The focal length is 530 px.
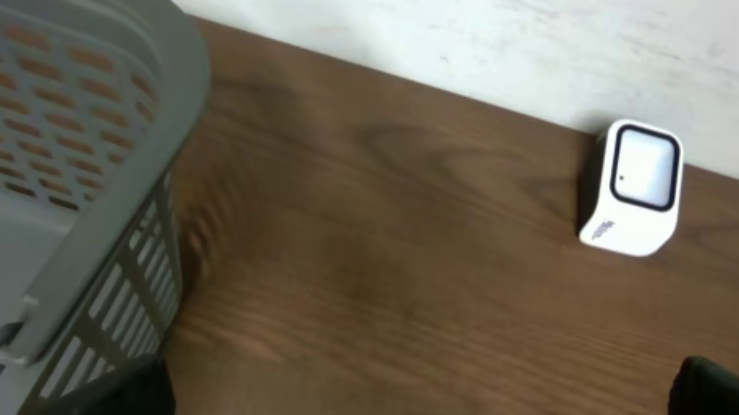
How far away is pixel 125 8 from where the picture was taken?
261 millimetres

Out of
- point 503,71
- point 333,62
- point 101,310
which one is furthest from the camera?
point 333,62

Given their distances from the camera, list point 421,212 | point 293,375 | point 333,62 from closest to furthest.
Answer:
1. point 293,375
2. point 421,212
3. point 333,62

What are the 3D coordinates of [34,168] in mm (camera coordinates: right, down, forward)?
(-260, -31, 432)

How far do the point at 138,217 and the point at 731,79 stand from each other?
1.877ft

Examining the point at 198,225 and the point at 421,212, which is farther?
the point at 421,212

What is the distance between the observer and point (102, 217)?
0.694 ft

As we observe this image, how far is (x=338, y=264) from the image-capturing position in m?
0.51

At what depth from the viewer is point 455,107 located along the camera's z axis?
2.032 ft

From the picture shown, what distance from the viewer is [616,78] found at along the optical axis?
55.2 centimetres

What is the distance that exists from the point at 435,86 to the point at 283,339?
1.136 feet

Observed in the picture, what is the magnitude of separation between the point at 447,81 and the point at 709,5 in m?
0.28

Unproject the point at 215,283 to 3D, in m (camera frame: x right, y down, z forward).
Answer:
(-0.135, 0.067, 0.482)

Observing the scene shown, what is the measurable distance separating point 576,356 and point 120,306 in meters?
0.40

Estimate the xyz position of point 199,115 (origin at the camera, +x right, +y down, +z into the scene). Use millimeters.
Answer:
(-74, -41, 240)

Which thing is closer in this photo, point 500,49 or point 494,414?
point 494,414

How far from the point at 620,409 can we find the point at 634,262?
16.0cm

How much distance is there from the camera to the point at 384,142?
1.903ft

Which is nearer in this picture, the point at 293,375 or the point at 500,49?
the point at 293,375

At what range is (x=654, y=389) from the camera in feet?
1.59

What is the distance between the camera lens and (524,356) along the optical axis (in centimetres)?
48.5

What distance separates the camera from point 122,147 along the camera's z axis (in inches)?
14.28

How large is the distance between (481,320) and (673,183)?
246 millimetres
